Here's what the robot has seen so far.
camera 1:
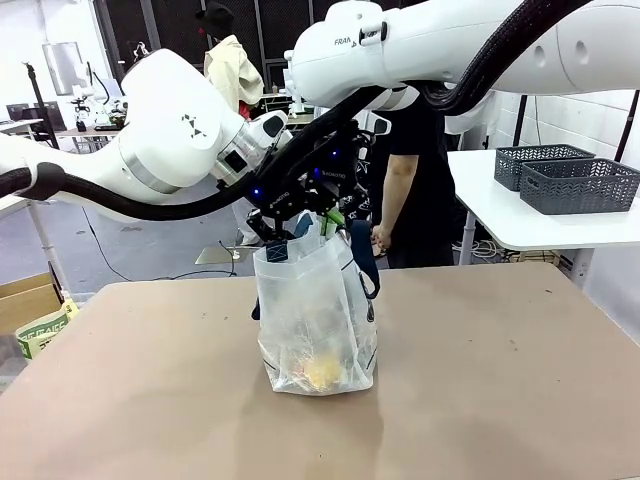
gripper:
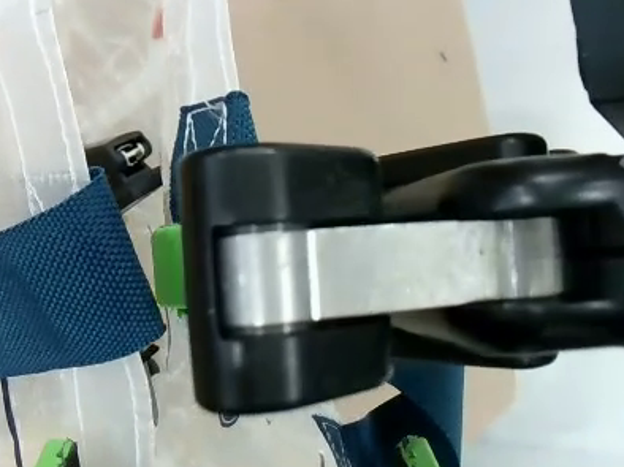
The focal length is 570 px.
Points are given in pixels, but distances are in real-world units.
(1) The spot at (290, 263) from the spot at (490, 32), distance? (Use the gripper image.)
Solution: Best guess: 105.3 cm.
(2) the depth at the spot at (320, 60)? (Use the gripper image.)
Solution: I'd say 52.0 cm.
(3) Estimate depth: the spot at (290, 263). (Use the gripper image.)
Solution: Estimated at 6.0 cm.
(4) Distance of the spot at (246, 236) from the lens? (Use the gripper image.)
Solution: Roughly 6.0 cm from the viewpoint.
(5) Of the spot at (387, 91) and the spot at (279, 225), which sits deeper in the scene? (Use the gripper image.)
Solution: That would be the spot at (387, 91).
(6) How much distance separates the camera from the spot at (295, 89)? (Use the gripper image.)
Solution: I'd estimate 49.9 cm.
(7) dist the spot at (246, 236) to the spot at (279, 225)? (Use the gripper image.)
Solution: I'd say 0.4 cm.
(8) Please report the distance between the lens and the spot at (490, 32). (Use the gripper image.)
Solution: Estimated at 98.6 cm.
